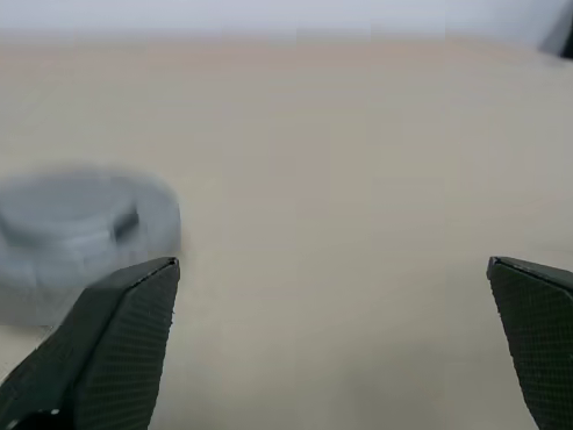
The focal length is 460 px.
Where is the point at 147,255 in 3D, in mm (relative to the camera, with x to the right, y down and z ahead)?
(-55, 16, 182)

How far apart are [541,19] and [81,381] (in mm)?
1130

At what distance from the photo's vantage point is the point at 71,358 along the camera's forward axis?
2.44 inches

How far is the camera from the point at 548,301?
3.08 inches

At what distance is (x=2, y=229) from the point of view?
0.173m

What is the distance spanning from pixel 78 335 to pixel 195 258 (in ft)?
0.488

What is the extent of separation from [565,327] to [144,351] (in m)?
0.070

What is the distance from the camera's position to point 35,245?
168mm

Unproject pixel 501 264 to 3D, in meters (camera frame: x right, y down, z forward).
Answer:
(0.046, 0.011, 0.097)

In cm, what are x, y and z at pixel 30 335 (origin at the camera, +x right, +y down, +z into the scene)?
(-9.4, 4.4, 16.8)

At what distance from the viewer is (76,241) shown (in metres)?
0.169

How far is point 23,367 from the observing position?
0.062m

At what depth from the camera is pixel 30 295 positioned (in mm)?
164

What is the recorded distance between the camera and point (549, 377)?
0.254 ft

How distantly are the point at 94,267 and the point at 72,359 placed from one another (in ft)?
0.381

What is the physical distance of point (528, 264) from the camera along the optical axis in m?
0.091
